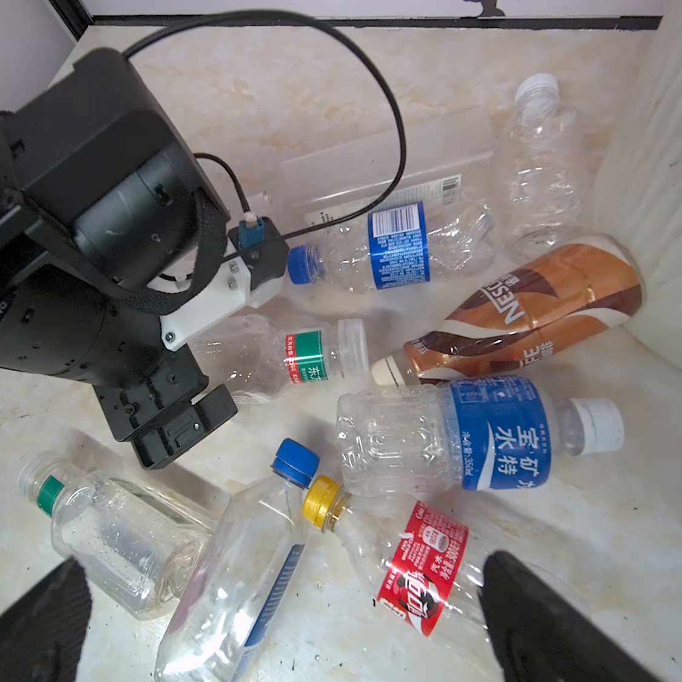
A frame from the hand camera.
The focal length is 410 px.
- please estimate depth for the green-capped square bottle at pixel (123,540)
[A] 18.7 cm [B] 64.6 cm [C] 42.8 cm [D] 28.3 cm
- D
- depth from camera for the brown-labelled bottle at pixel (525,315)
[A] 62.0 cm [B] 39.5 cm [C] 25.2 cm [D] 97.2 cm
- C
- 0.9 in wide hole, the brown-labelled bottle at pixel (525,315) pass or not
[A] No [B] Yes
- A
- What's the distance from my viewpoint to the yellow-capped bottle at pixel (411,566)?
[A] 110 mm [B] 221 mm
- B
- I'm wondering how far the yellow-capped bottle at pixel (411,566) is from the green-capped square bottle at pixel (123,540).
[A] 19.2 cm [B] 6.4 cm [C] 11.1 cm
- A
